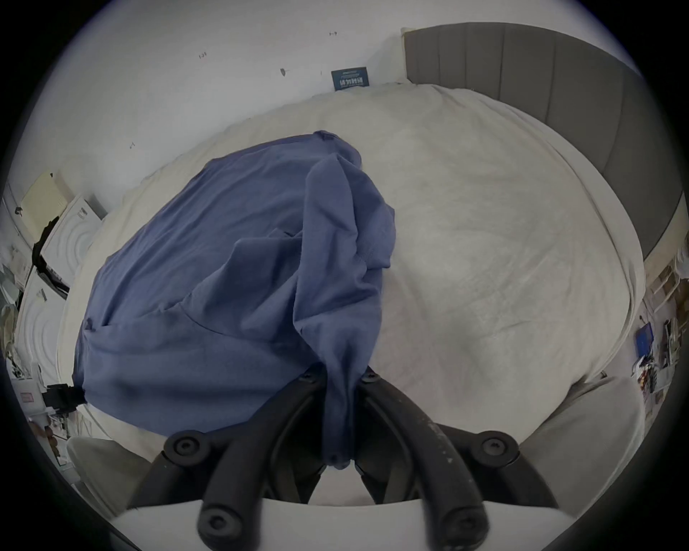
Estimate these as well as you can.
Operator: Give an estimate of the distance between the spot at pixel (457, 331) and the spot at pixel (494, 354). In millimeters, please.
Robot: 34
Operator: Depth comparison between the spot at pixel (474, 298) and the spot at pixel (490, 390): which is farther?
Robot: spot at pixel (474, 298)
Operator: does the spot at pixel (450, 291) exceed 70 millimetres in distance from the camera
Robot: Yes
Operator: Can you tell me which is farther away, the spot at pixel (494, 354) or the spot at pixel (486, 226)?
Robot: spot at pixel (486, 226)
